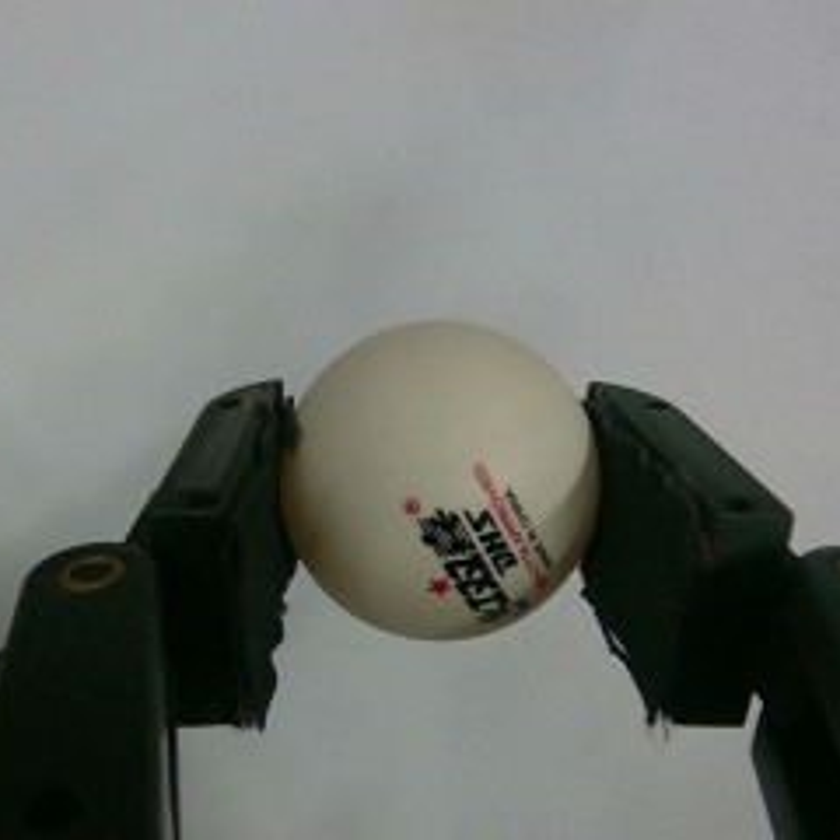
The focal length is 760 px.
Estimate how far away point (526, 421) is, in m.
0.090
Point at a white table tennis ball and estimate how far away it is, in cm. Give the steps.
Pixel: (439, 477)
Opposite edges: (441, 323), (441, 638)
Span in the image = 638 − 323 = 315 px
Actual span ≈ 3.9 cm
Depth = focal length × actual span / span in the image = 760 × 3.9 / 315 = 9.4 cm
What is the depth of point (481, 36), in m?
0.270
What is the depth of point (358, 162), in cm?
25.8
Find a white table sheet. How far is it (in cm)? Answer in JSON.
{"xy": [498, 159], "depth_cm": 25.9}
